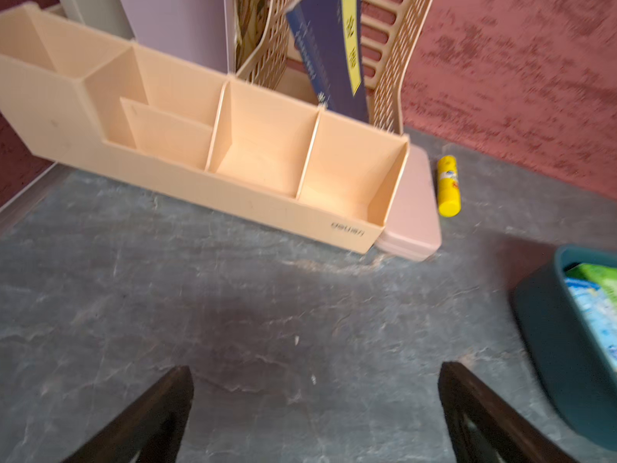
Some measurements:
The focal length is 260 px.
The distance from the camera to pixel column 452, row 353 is 9.1 in.
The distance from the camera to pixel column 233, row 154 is 10.1 in.
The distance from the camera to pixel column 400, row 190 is 11.5 in.
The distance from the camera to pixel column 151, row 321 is 7.6 in.
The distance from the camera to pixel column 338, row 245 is 10.2 in.
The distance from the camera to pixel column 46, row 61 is 8.9 in.
